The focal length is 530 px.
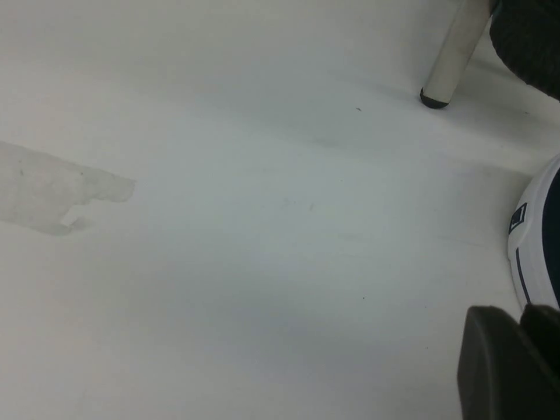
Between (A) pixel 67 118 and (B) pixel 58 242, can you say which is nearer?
(B) pixel 58 242

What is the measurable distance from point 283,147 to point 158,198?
8.5 centimetres

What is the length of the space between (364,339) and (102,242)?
0.424 ft

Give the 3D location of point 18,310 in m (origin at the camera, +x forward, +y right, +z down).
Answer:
(0.220, -0.106, 0.041)

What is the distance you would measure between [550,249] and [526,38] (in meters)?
0.116

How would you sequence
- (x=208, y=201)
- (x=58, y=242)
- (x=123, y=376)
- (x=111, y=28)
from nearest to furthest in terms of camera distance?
(x=123, y=376)
(x=58, y=242)
(x=208, y=201)
(x=111, y=28)

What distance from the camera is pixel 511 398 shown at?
0.082 meters

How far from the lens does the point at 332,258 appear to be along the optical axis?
10.58 inches

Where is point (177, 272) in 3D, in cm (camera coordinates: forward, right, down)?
(24.6, -4.7, 2.9)

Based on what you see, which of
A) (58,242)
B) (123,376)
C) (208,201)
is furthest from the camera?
(208,201)

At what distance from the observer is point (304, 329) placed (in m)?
0.238

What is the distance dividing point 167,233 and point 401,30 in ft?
0.999

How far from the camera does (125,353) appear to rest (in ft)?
0.707

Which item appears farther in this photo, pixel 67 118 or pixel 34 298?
pixel 67 118

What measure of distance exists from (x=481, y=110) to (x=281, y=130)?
0.550 feet

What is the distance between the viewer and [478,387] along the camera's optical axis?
103mm

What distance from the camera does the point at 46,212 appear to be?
0.839 ft

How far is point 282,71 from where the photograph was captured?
37.7 cm

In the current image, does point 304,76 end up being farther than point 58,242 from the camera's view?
Yes

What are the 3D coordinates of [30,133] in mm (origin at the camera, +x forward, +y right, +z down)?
(289, -132, -41)

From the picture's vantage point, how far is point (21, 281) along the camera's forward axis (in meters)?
0.229

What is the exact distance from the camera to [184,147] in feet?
0.996

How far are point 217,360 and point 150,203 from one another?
9.2 centimetres
